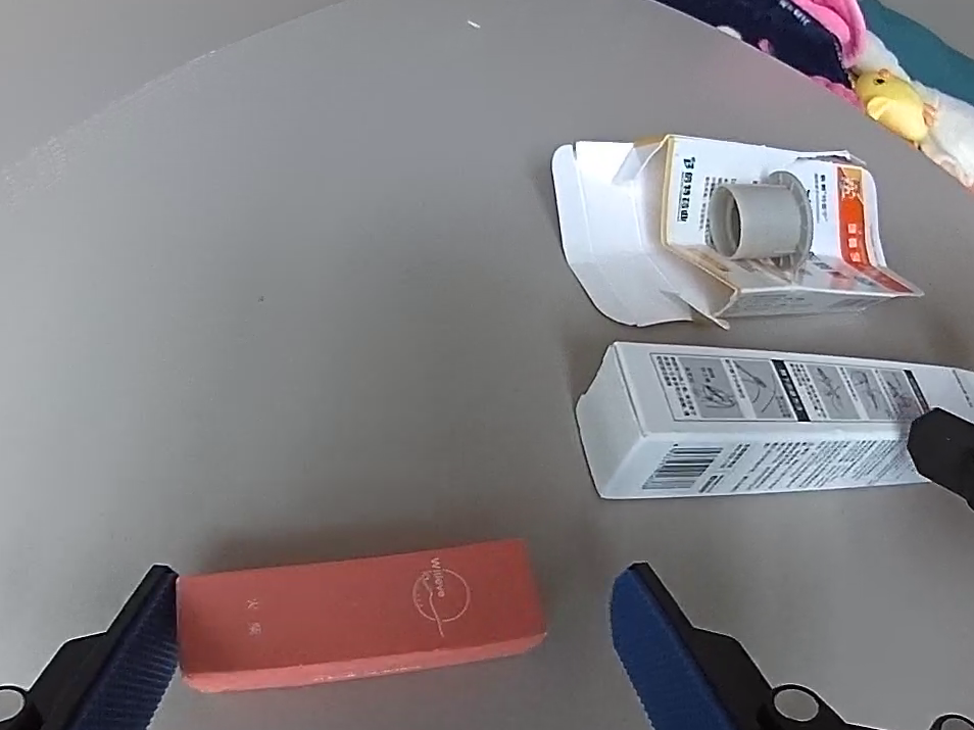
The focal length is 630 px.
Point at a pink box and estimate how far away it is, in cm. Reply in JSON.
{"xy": [360, 629], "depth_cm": 10.4}
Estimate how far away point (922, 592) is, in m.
0.134
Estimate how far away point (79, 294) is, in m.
0.164
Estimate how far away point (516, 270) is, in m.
0.182
